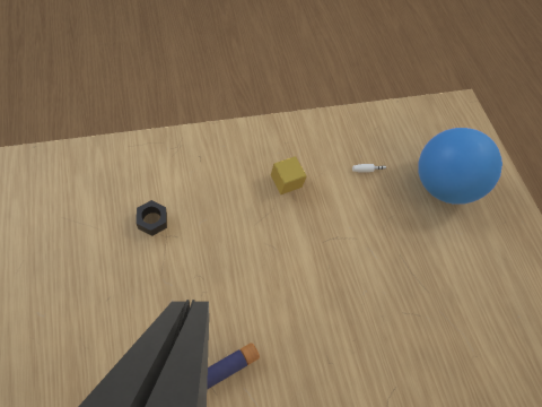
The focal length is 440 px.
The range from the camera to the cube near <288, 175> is 411 millimeters.
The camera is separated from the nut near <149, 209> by 393 millimeters.
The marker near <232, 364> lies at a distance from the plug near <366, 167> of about 230 millimeters.
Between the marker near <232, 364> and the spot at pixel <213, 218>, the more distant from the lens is the spot at pixel <213, 218>.
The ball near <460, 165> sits 393 millimeters from the camera.
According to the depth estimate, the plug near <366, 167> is 446 millimeters from the camera.
